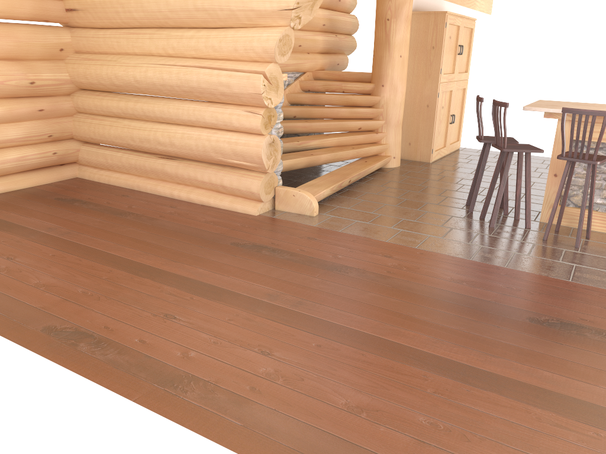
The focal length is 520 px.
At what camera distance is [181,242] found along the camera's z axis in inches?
196

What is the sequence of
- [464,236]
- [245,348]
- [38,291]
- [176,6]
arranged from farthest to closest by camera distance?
[176,6] > [464,236] > [38,291] > [245,348]

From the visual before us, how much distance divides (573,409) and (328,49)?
289 inches

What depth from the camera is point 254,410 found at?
8.81 feet

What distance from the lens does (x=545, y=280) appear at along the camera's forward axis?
4357 mm

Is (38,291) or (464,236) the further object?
(464,236)

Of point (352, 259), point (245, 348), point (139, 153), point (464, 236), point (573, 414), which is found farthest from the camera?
point (139, 153)

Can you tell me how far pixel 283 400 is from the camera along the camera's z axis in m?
2.77

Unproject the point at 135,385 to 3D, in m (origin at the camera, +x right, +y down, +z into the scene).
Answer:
(-0.91, 0.86, 2.85)

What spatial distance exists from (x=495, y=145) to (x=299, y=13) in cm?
246

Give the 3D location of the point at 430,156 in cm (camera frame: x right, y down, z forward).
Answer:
(217, -119, 894)

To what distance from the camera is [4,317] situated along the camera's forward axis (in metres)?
3.52

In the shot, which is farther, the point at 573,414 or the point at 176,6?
the point at 176,6

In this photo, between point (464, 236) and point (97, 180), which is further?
point (97, 180)

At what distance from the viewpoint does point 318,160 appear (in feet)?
22.8

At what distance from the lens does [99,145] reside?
23.4ft

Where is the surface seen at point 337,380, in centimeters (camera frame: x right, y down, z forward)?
(19, 87, 295)

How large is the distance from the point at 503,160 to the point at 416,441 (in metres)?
4.29

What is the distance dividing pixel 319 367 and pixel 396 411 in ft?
1.77

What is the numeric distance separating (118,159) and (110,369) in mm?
4416

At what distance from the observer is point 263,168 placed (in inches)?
224

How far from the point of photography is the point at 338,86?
831cm

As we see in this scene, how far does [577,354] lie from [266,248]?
267 cm
